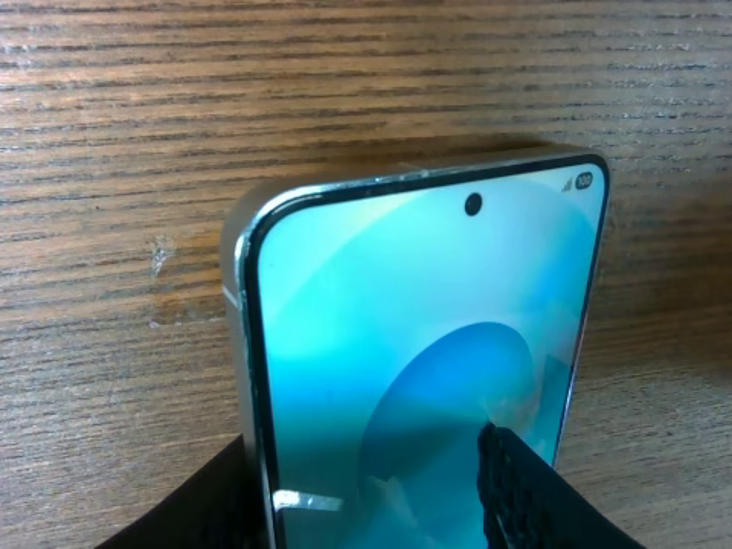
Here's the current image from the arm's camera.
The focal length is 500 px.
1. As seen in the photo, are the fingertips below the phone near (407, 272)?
yes
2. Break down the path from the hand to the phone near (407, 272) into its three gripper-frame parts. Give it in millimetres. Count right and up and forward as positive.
[+4, +39, -2]
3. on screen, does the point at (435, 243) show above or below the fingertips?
above
